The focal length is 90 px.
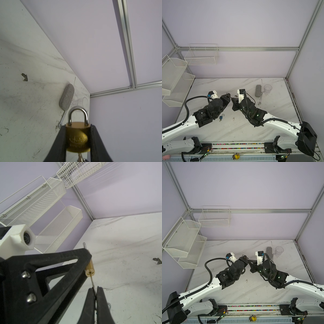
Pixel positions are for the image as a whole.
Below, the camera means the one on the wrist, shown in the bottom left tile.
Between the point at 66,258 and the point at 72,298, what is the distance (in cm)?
4.0

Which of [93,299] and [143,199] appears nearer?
[93,299]

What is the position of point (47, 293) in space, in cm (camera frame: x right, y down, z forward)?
(-2.6, 3.9, 8.1)

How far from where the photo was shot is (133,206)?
0.510m

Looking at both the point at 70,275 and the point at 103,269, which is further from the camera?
the point at 103,269

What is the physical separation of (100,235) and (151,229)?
0.295 metres

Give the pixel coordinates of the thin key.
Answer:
[92,281]

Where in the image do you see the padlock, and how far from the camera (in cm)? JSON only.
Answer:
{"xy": [90, 269], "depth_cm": 10.9}

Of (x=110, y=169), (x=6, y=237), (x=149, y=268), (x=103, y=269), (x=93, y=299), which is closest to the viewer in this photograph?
(x=93, y=299)

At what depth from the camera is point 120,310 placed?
288 millimetres

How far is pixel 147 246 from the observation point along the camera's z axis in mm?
353

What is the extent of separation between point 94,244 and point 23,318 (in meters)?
0.524

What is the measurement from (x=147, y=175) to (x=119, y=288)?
1.563ft

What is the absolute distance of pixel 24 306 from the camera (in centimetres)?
7.5

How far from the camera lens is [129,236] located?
44.7 centimetres

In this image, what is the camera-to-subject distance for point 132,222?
1.618ft

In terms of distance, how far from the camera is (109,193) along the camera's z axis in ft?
1.828

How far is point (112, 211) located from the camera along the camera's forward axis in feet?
2.132

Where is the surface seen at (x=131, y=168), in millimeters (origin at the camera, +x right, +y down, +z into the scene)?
(240, -330, 390)
